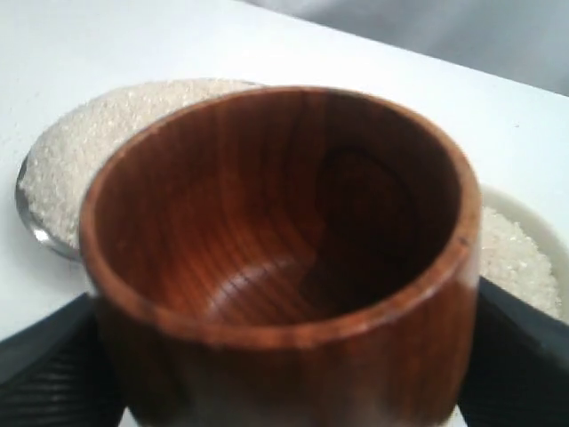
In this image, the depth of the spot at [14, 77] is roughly 49 centimetres.
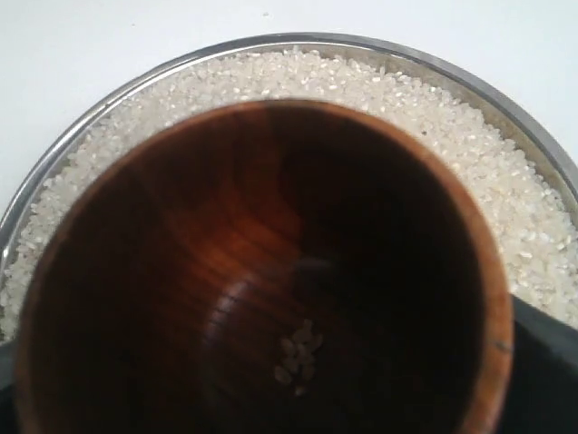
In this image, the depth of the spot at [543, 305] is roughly 15 centimetres.
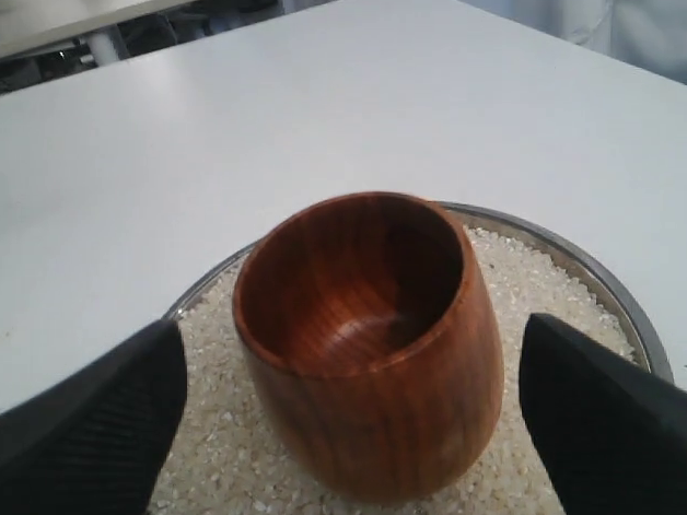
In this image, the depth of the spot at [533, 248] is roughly 28 centimetres.
